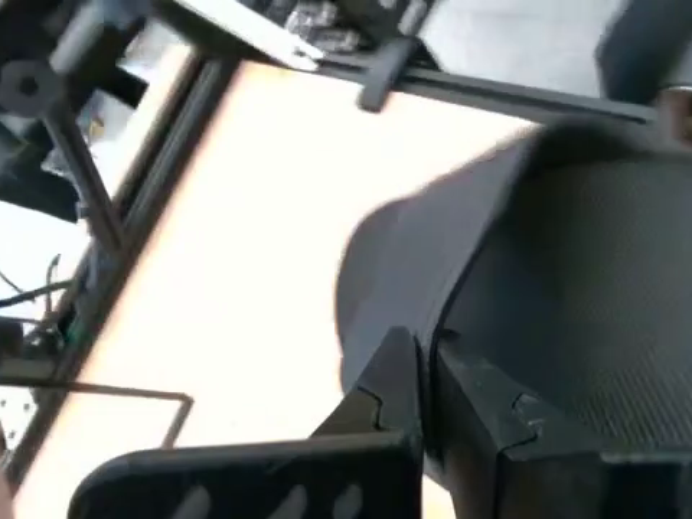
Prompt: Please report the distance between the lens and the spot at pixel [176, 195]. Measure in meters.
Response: The spot at pixel [176, 195] sits about 0.487 m away.

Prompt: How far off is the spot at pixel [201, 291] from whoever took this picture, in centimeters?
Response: The spot at pixel [201, 291] sits about 40.8 cm away.

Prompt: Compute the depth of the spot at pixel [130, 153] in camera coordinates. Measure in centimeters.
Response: The depth is 50.9 cm.

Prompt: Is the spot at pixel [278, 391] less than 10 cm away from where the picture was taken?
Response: no

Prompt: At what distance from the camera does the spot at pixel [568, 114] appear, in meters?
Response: About 0.240 m from the camera.

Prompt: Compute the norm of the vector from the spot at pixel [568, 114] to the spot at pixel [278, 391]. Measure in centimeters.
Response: It's about 24.5 cm.

